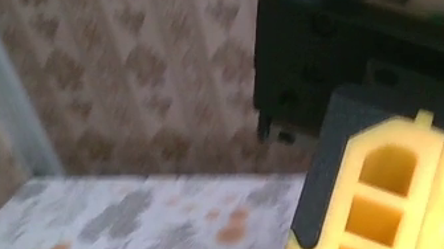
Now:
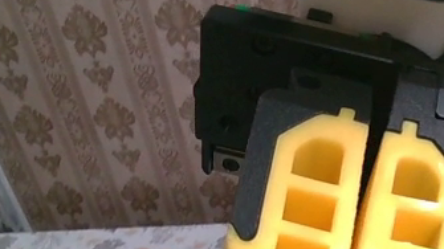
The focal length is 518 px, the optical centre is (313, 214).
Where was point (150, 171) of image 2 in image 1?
[181, 121]
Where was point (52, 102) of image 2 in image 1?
[82, 47]
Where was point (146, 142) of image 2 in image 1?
[177, 91]
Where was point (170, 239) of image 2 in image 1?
[201, 191]
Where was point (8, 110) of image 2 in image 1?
[39, 55]
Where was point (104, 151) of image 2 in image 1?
[134, 99]
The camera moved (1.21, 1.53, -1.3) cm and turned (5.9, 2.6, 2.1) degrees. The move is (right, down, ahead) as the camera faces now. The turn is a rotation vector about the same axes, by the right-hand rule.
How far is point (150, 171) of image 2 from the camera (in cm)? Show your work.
In image 1: (181, 121)
Lens distortion: small
With the camera's turn undone = (181, 121) rotated by (-5.9, -2.6, -2.1) degrees = (155, 180)
Shift in y = 180 − 171 = 9 px, too small to triangulate
Depth ≈ 84.3 cm
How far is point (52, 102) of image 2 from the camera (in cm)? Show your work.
In image 1: (82, 47)
Lens distortion: small
With the camera's turn undone = (82, 47) rotated by (-5.9, -2.6, -2.1) degrees = (55, 110)
Shift in y = 110 − 102 = 8 px, too small to triangulate
Depth ≈ 79.4 cm
